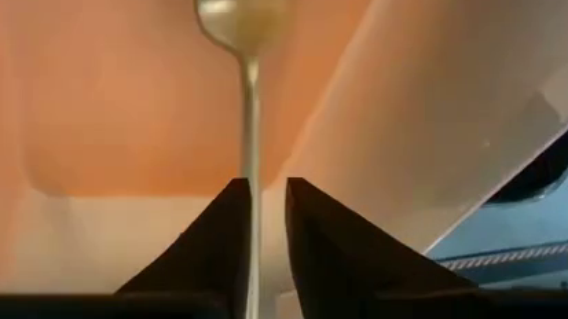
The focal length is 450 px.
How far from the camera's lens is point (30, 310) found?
0.03 meters

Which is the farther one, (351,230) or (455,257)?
(455,257)

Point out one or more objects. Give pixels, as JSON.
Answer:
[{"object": "slim gold fork", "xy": [246, 18]}]

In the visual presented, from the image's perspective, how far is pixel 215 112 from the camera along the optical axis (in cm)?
16.1

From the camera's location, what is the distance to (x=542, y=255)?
3.23m

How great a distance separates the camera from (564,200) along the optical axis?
8.592 feet

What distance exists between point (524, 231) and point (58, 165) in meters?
3.08

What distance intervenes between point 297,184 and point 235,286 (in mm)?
45

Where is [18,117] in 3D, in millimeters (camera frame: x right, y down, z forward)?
(-91, -14, 143)

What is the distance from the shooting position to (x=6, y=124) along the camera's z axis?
14.5 centimetres

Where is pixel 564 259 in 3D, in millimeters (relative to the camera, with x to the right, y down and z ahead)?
(1956, 689, 3414)

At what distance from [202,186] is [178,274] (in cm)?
13.3

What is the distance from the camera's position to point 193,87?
0.15 m

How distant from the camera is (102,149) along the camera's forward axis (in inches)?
6.39

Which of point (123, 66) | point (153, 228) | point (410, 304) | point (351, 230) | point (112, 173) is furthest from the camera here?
point (153, 228)

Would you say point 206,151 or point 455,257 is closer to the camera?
point 206,151

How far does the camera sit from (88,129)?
153mm
